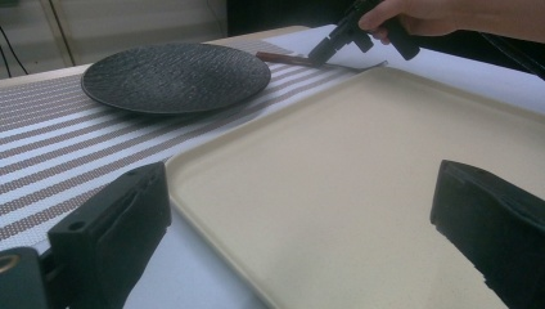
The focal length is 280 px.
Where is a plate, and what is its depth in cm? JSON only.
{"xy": [172, 79], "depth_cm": 34.8}
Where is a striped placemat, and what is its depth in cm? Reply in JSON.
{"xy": [75, 142], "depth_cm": 24.5}
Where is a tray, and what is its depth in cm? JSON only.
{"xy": [303, 192], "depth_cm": 21.3}
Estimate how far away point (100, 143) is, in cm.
24.6
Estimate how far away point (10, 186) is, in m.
0.20
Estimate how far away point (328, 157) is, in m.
0.25
